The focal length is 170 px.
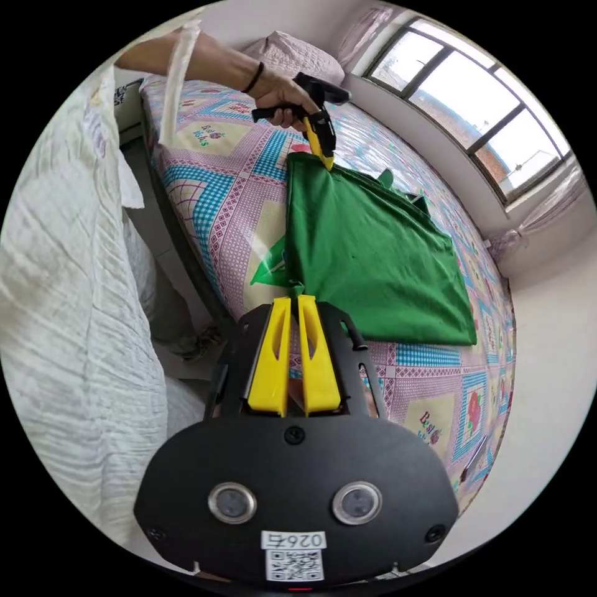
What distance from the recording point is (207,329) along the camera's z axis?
778mm
